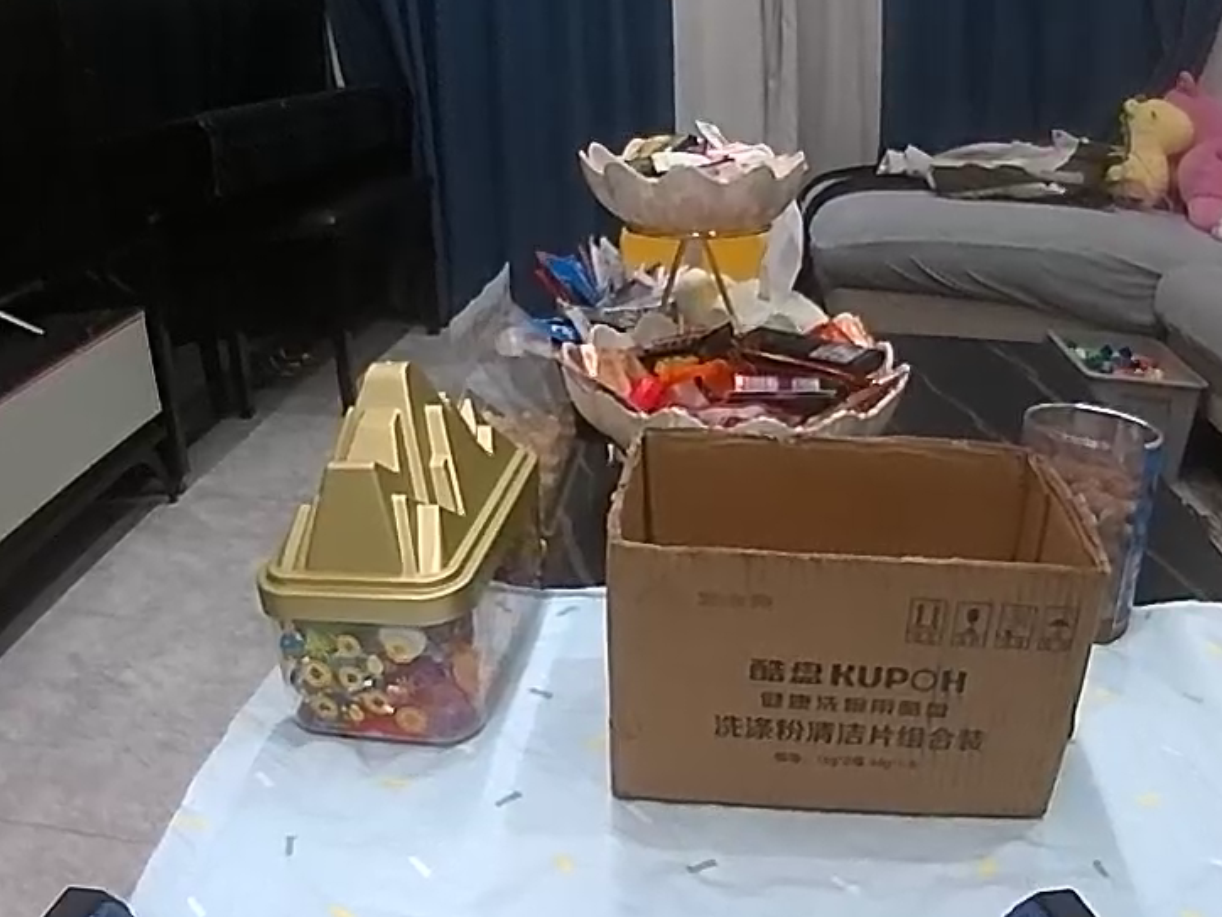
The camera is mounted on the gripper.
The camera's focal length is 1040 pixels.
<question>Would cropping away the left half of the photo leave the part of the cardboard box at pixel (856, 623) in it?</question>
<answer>Yes</answer>
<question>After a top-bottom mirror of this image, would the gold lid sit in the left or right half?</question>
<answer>Left</answer>
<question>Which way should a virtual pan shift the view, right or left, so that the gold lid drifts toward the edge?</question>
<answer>Right</answer>
